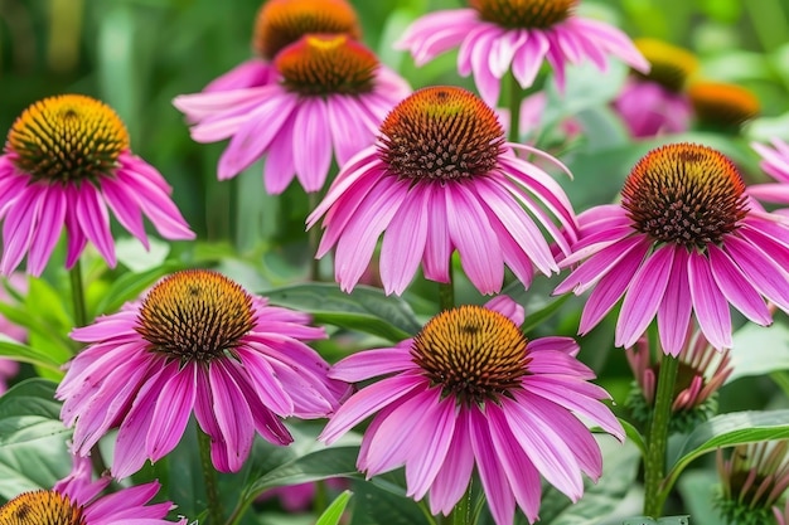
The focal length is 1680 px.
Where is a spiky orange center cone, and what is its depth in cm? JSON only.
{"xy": [441, 136], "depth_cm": 47.3}
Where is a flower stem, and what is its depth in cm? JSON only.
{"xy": [659, 438], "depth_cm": 46.9}
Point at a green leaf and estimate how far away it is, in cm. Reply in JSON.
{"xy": [352, 309], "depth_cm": 49.8}
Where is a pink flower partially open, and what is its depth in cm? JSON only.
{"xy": [193, 373], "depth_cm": 45.2}
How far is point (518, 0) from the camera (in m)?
0.570
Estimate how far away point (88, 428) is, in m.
0.444
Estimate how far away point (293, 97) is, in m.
0.572
